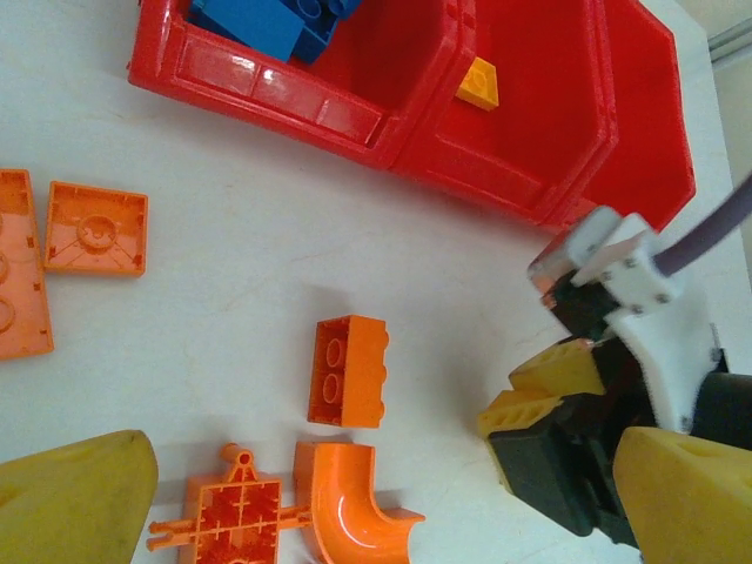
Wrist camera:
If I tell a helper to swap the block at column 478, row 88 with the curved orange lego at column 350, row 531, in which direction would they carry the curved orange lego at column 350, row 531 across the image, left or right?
Right
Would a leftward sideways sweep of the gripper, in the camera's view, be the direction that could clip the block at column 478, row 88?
No
